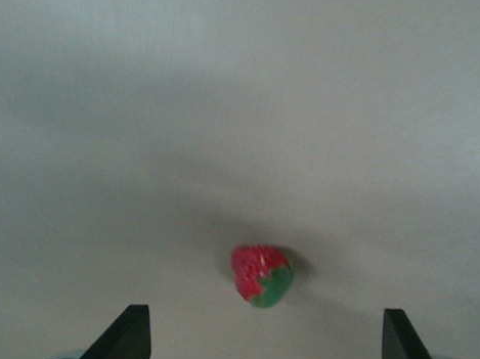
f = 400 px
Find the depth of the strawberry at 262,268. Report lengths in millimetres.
around 200 mm
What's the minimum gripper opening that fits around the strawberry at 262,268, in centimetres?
around 3.1 cm
